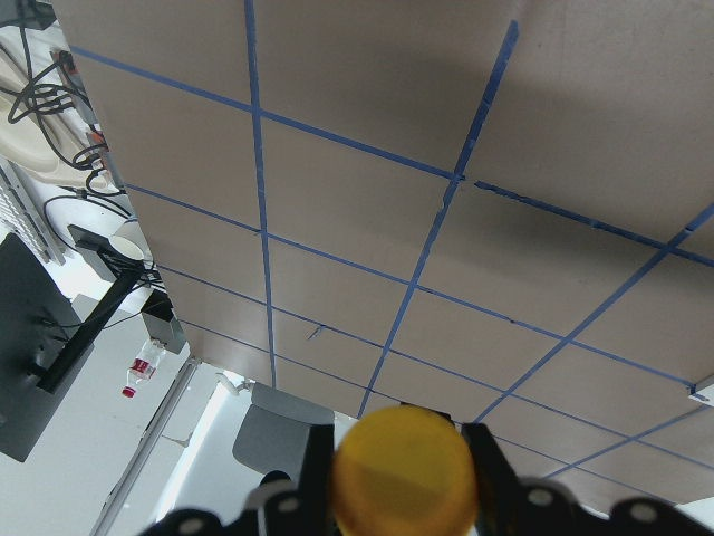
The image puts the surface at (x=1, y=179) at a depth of 103.8 cm.
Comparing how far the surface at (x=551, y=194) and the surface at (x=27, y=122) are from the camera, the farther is the surface at (x=27, y=122).
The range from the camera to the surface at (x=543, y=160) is 51.7 cm.
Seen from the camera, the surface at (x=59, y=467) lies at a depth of 220.6 cm.
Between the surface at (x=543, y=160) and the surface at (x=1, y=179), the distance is 104.5 cm.
